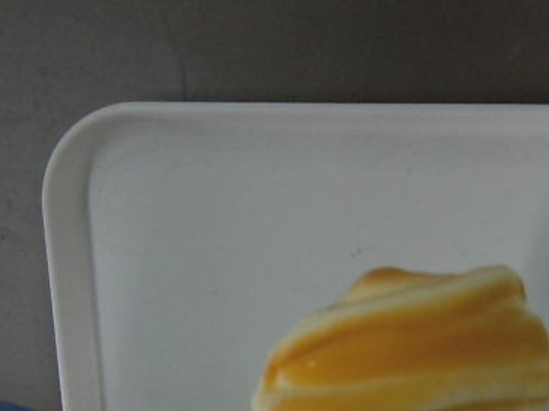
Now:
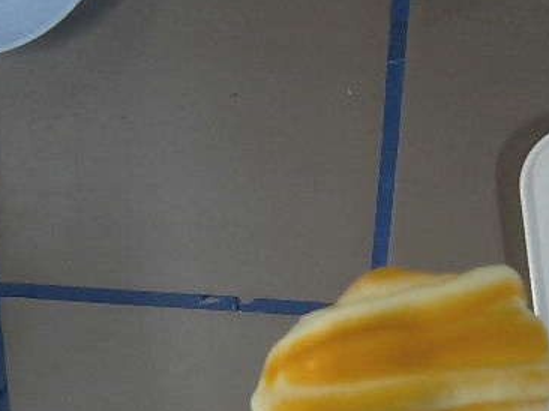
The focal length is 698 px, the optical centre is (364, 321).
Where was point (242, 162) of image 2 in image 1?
out of view
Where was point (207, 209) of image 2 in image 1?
out of view
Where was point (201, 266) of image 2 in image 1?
out of view
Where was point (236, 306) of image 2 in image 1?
out of view
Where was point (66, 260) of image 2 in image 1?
out of view
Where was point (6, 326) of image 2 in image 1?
out of view
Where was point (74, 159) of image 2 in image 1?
out of view
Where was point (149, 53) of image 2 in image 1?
out of view
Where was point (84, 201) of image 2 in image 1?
out of view
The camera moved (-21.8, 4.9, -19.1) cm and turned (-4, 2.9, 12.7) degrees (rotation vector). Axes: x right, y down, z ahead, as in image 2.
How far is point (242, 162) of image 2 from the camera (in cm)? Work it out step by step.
Match in image 1: out of view, so can't triangulate
Depth by eye ≈ 41.9 cm
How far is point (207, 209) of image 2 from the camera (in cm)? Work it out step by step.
Match in image 1: out of view, so can't triangulate
Depth by eye ≈ 42.7 cm
